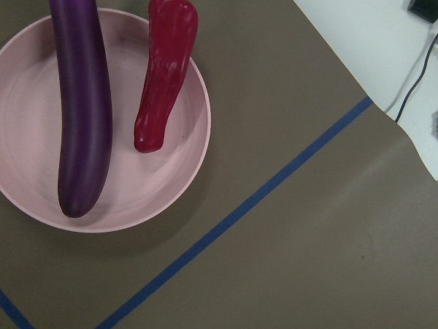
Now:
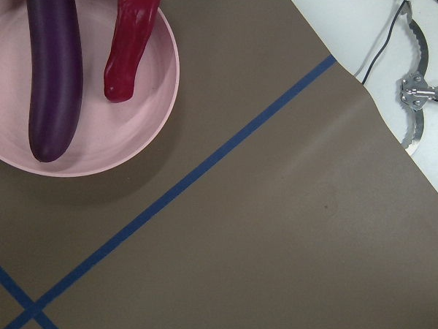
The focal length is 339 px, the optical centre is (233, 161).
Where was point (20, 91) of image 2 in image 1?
[50, 141]
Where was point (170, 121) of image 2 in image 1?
[199, 169]
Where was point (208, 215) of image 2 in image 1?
[238, 267]
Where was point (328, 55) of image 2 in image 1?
[365, 97]
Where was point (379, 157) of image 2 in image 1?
[419, 204]
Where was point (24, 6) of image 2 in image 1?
[54, 56]
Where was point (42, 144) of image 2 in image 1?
[71, 200]
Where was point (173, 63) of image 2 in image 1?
[204, 112]
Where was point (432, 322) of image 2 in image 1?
out of view
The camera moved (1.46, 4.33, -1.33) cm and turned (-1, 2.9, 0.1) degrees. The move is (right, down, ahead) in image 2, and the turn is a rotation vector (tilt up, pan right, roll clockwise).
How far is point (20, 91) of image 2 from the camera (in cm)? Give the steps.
Same point in image 1: (50, 141)
Lens distortion: small
With the camera's turn undone = (50, 141) rotated by (1, -2.9, -0.1) degrees = (27, 135)
Disparity in y = 135 - 91 = 44 px
Pixels from centre = 135 - 161 = -26 px
Depth = (focal length * move down - pixels from centre * move ahead) / disparity = (339 * 4.33 - (-26) * (-1.33)) / 44 = (1467.87 - 34.58) / 44 = 1433.29 / 44 = 32.6 cm
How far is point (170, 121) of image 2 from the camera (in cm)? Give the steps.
Same point in image 1: (199, 169)
Lens distortion: small
With the camera's turn undone = (199, 169) rotated by (1, -2.9, -0.1) degrees = (182, 163)
Disparity in y = 163 - 121 = 42 px
Pixels from centre = 163 - 161 = 2 px
Depth = (focal length * move down - pixels from centre * move ahead) / disparity = (339 * 4.33 - 2 * (-1.33)) / 42 = (1467.87 - (-2.66)) / 42 = 1470.53 / 42 = 35.0 cm
